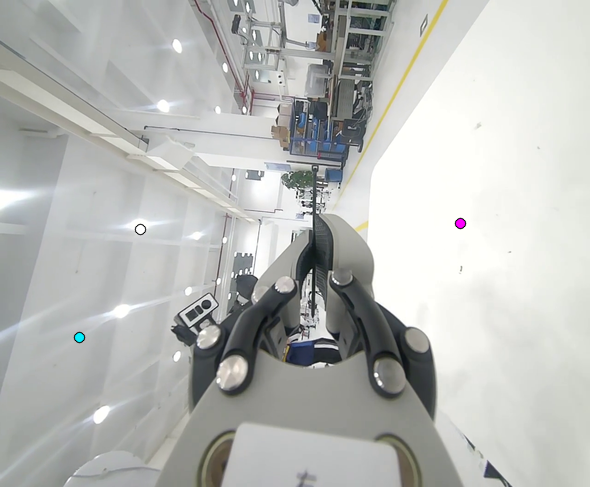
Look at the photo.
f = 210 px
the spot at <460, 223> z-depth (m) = 0.30
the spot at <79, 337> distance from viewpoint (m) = 3.49
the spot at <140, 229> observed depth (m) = 4.54
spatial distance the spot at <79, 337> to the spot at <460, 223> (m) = 5.60
